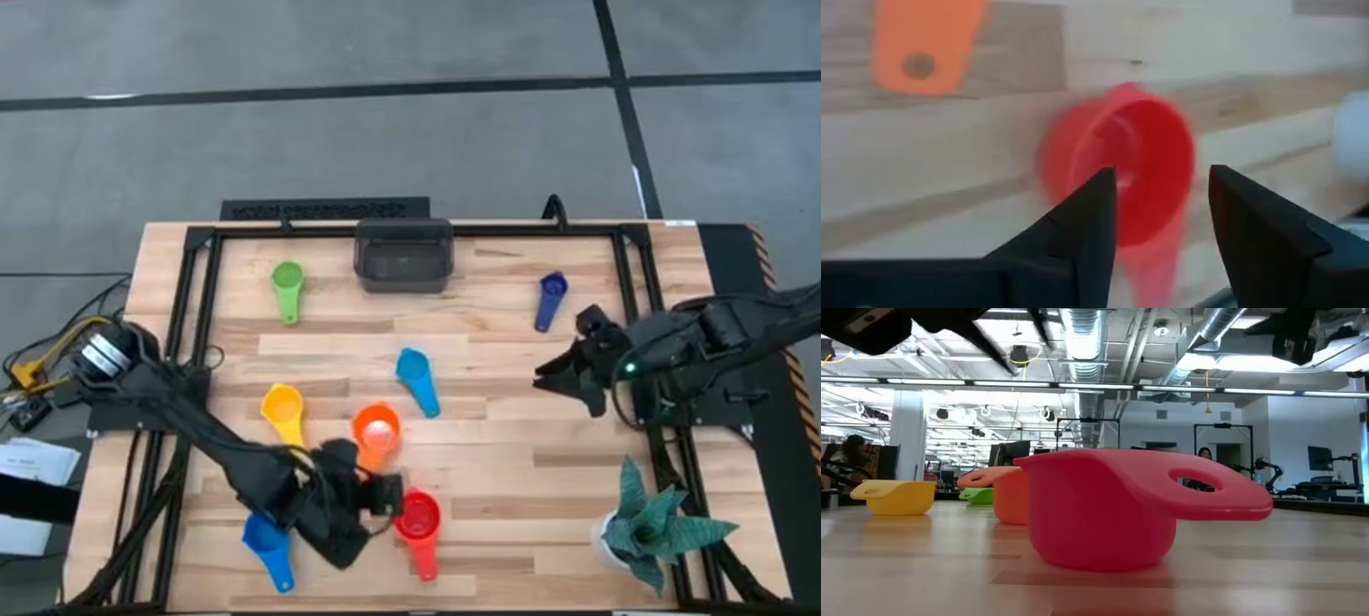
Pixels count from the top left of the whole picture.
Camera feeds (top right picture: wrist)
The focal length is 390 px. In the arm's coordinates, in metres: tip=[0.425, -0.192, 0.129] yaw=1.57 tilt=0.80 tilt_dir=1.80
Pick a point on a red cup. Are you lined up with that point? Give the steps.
Red cup: at (1118, 154)
Going straight down, the gripper lands at: (982, 125)
Error right in the picture ≈ 0.064 m
Error up in the picture ≈ -0.022 m
Picture right, in the arm's axes = (cos(yaw), sin(yaw)) = (cos(1.57), sin(1.57)) = (0.001, 1.000)
Picture up, in the arm's axes = (-sin(yaw), cos(yaw)) = (-1.000, 0.001)
Move = error right × picture right + error up × picture up = 0.064 × (0.001, 1.000) + (-0.022) × (-1.000, 0.001) = (0.022, 0.064) m
Goal = tip + move = (0.425, -0.192) + (0.022, 0.064) = (0.447, -0.128) m
Distance to move = √(0.022² + 0.064²) = 0.068 m
Lined up (within 0.02 m)? 0.068 ≥ 0.02, so no
